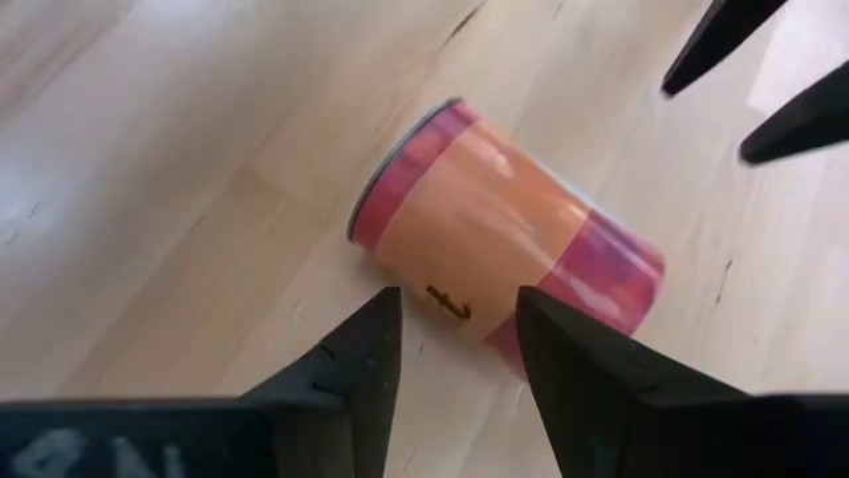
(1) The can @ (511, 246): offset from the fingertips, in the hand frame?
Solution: right: 1 cm, up: 1 cm, forward: 2 cm
